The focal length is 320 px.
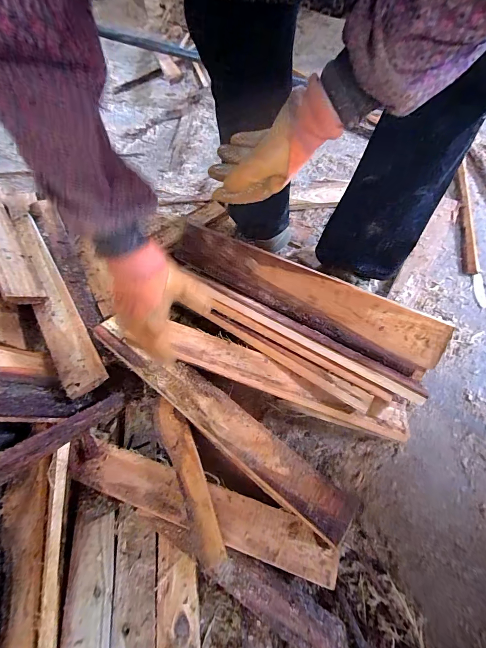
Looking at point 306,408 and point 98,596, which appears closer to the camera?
point 98,596

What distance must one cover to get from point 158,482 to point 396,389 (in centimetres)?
39.8

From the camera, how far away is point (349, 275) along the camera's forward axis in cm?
61.6

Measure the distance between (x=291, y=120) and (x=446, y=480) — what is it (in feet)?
1.928

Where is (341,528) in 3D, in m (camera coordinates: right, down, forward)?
(0.131, 0.272, 0.421)

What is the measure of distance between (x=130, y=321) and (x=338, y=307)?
11.48 inches

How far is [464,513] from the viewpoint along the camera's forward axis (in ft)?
1.680

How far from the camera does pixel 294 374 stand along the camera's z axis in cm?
55.2

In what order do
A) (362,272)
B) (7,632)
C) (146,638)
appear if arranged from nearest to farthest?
(7,632), (146,638), (362,272)

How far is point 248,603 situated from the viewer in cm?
41.4

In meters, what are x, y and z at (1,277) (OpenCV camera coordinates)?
(-0.433, -0.083, 0.568)

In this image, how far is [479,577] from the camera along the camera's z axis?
0.478 m

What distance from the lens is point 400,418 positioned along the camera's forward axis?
541 mm

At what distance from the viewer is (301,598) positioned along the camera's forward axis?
0.427 metres

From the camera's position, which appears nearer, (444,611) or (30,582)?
(30,582)

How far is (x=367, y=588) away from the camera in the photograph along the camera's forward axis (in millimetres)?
450

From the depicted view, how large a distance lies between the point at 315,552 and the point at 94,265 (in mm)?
653

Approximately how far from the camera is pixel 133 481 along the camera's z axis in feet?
1.567

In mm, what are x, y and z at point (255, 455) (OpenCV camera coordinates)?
(18, 192, 461)

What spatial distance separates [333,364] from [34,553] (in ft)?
1.648

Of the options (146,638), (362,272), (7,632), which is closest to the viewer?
(7,632)

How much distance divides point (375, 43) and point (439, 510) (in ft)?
2.044

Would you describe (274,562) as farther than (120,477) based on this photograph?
No
